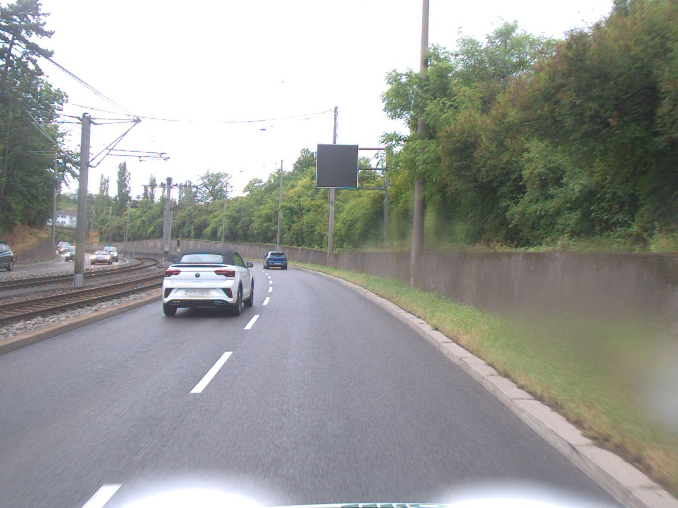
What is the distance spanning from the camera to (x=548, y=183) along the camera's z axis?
15069 millimetres

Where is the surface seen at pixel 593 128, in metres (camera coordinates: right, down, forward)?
(3.49, -1.64, 9.27)

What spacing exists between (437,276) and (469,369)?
10.7 metres

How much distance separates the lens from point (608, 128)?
9.70 metres

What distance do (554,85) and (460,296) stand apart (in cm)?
731

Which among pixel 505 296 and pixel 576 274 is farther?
pixel 505 296

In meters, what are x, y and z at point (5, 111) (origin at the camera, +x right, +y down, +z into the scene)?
(-29.87, -12.14, 62.24)

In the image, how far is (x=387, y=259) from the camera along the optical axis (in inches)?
1151

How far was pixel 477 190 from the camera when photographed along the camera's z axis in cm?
1710

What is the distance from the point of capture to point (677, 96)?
8719 mm

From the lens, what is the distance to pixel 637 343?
7.47 metres

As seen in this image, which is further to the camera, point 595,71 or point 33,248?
point 33,248

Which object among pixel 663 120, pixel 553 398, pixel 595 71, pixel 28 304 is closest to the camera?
pixel 553 398

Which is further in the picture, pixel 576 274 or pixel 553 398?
pixel 576 274

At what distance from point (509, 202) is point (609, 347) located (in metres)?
6.72

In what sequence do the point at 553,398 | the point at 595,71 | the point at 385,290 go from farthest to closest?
the point at 385,290
the point at 595,71
the point at 553,398

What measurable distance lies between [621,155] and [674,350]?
511 cm

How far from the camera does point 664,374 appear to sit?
6195 mm

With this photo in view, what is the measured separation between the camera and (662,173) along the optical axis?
11.2 metres

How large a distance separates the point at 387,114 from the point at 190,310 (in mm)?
10653

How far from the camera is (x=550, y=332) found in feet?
32.0

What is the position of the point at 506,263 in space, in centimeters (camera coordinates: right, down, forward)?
(320, 18, 1298)

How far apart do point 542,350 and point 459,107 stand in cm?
1270
